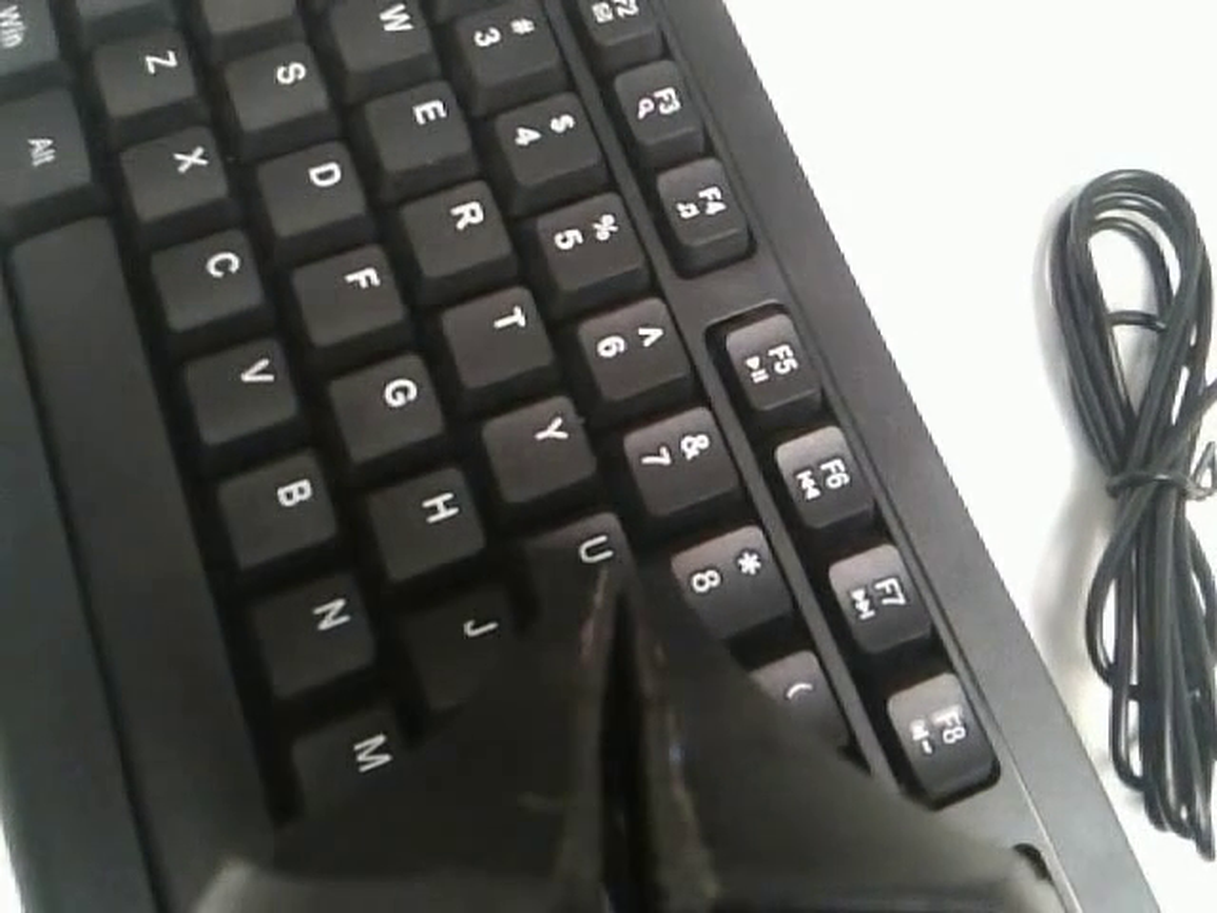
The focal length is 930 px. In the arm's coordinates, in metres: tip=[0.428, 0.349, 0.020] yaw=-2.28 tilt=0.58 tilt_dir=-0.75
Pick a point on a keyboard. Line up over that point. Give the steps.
Keyboard: pixel (364, 293)
Going straight down, the gripper lands at: (613, 677)
Offset right in the image ≈ -0.040 m
Offset up in the image ≈ 0.057 m
Image right, in the arm's axes = (cos(yaw), sin(yaw)) = (cos(-2.28), sin(-2.28)) = (-0.651, -0.759)
Image up, in the arm's axes = (-sin(yaw), cos(yaw)) = (0.759, -0.651)
Move = offset right × image right + offset up × image up = -0.040 × (-0.651, -0.759) + 0.057 × (0.759, -0.651) = (0.069, -0.007) m
New position = tip + move = (0.428, 0.349) + (0.069, -0.007) = (0.497, 0.342) m
Distance to move = √(0.069² + (-0.007)²) = 0.069 m
Lined up before the move (within 0.02 m)? 0.069 ≥ 0.02, so no
